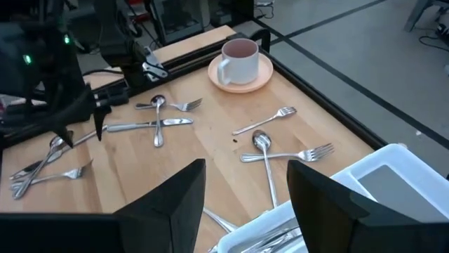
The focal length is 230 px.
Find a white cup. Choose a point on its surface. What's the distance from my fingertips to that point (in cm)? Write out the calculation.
Where the fingertips would meet: pixel (247, 166), depth ≈ 10.9 cm
White cup: pixel (237, 70), depth ≈ 58.9 cm
Ahead = object depth - fingertip depth = 58.9 - 10.9 = 48.0 cm
Right of the fingertips ≈ 2.1 cm
Down from the fingertips ≈ -16.5 cm
Distance = √(ahead² + right² + down²) = √(48.0² + 2.1² + (-16.5)²) = 50.8 cm
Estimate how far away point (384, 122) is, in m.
1.562
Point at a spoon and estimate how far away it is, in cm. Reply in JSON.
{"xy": [261, 138], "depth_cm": 50.9}
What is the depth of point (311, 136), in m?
0.509
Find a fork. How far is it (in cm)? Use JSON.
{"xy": [285, 111], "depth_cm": 55.6}
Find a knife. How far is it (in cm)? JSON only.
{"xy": [117, 127], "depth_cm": 56.3}
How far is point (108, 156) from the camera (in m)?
0.516
